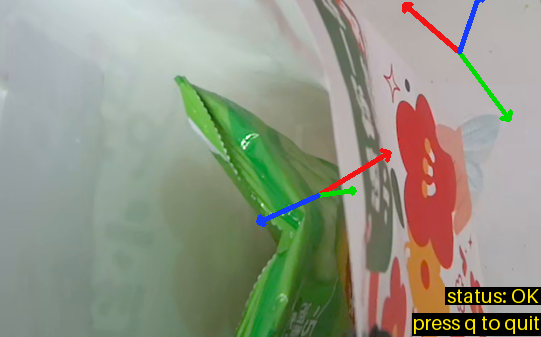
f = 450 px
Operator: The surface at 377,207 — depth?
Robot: 4.2 inches
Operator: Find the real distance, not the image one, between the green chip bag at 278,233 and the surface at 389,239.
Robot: 1.3 inches
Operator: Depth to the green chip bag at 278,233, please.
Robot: 5.0 inches
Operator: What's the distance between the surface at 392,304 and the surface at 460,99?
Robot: 15.2 inches
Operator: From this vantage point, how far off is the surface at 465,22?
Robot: 18.9 inches
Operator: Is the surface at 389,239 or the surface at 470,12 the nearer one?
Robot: The surface at 389,239
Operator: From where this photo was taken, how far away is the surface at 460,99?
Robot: 17.3 inches
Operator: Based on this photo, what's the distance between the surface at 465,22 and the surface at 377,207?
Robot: 18.0 inches
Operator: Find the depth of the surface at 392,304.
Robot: 4.1 inches
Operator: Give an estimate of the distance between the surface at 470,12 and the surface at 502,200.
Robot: 9.0 inches
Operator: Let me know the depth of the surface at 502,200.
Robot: 15.1 inches
